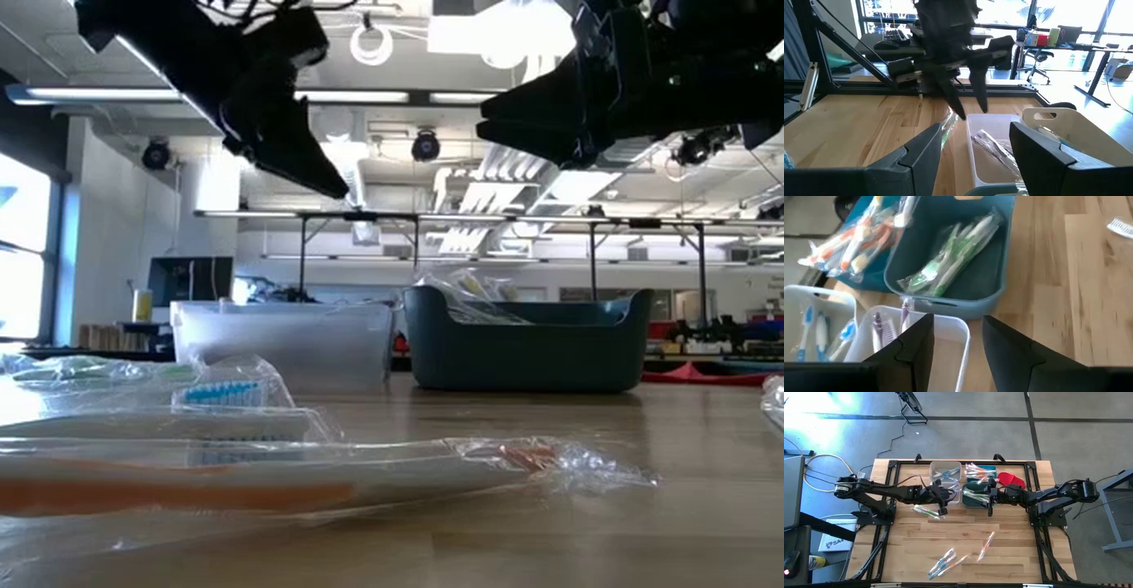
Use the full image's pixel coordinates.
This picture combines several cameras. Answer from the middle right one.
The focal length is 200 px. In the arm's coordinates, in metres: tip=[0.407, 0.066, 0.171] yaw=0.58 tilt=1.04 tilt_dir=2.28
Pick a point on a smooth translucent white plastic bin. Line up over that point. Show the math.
Smooth translucent white plastic bin: pixel (945, 332)
Where the gripper would land: (976, 388)
Gap right in the image: about -0.032 m
Gap up in the image: about 0.065 m
Image right, in the arm's axes = (cos(yaw), sin(yaw)) = (cos(0.58), sin(0.58)) = (0.836, 0.548)
Image up, in the arm's axes = (-sin(yaw), cos(yaw)) = (-0.548, 0.836)
Move = gap right * image right + gap up * image up = -0.032 * (0.836, 0.548) + 0.065 * (-0.548, 0.836) = (-0.062, 0.037) m
Target = tip + move = (0.407, 0.066) + (-0.062, 0.037) = (0.345, 0.103) m
Distance to move = sqrt((-0.062)^2 + 0.037^2) = 0.072 m
Lined up to begin with (within 0.02 m)? 0.072 >= 0.02, so no
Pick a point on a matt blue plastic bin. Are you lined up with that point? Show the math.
Matt blue plastic bin: pixel (996, 248)
Where the gripper would land: (976, 388)
Gap right in the image: about 0.057 m
Gap up in the image: about 0.196 m
Image right, in the arm's axes = (cos(yaw), sin(yaw)) = (cos(0.58), sin(0.58)) = (0.836, 0.548)
Image up, in the arm's axes = (-sin(yaw), cos(yaw)) = (-0.548, 0.836)
Move = gap right * image right + gap up * image up = 0.057 * (0.836, 0.548) + 0.196 * (-0.548, 0.836) = (-0.060, 0.195) m
Target = tip + move = (0.407, 0.066) + (-0.060, 0.195) = (0.347, 0.261) m
Distance to move = sqrt((-0.060)^2 + 0.195^2) = 0.204 m
Lined up (within 0.02 m)? 0.204 >= 0.02, so no
